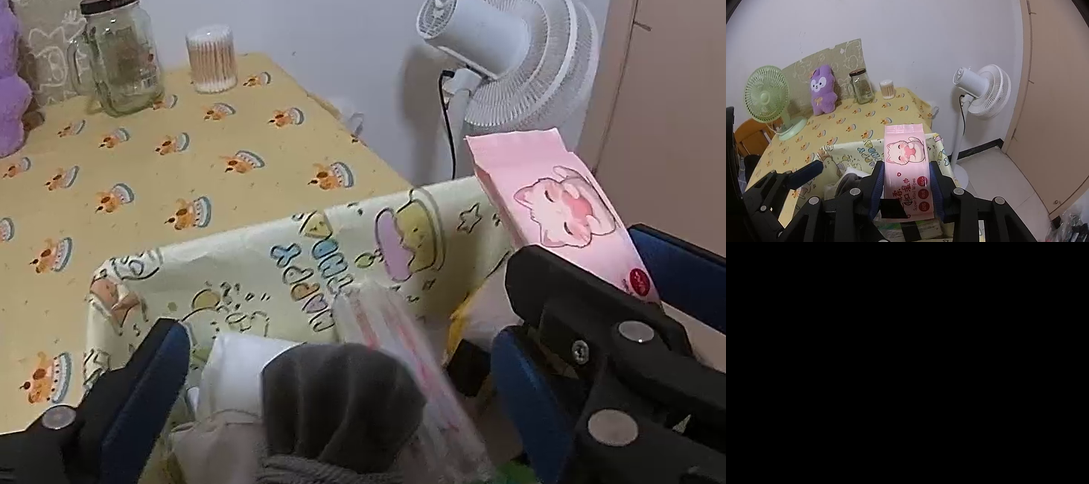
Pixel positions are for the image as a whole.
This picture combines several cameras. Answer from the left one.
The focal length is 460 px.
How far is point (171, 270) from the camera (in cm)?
16.4
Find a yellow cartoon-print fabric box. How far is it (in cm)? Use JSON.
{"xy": [258, 256], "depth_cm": 17.4}
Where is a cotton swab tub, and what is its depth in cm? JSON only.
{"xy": [211, 59], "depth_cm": 50.3}
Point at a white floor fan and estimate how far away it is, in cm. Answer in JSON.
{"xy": [511, 55], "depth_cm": 62.8}
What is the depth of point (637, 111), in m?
0.953
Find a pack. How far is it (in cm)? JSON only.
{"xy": [556, 204], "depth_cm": 12.0}
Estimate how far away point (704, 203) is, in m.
0.827
